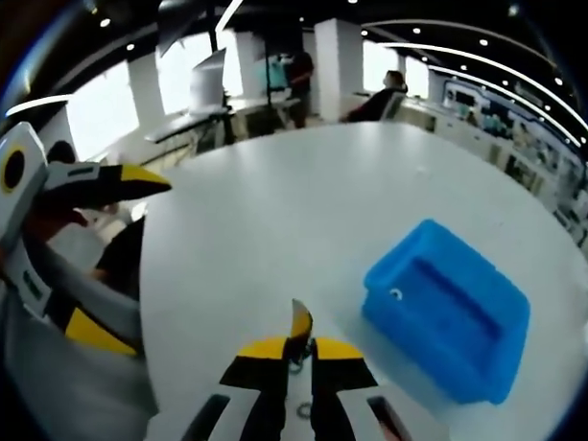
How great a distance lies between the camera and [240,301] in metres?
0.189

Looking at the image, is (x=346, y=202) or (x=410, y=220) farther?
(x=346, y=202)

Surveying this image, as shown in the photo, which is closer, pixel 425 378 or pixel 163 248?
pixel 425 378

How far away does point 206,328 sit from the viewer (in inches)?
6.46

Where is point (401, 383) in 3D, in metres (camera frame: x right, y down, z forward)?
(0.090, 0.135, 0.110)

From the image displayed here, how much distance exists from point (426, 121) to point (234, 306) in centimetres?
391.8

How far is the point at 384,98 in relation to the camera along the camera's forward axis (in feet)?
4.396

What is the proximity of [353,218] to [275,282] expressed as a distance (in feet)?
0.480

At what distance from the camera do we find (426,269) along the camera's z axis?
0.637 ft

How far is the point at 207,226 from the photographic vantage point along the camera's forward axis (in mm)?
287

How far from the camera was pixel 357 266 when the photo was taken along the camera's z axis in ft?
0.704

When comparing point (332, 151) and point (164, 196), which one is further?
point (332, 151)

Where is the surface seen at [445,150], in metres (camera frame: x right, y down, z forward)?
(0.566, -0.280, 0.578)

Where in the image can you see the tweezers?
(298, 323)

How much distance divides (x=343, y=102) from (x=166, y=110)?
10.654ft

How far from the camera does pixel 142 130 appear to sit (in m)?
2.771

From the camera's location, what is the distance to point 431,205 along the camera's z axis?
0.986ft

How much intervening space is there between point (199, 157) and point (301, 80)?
2.041 m
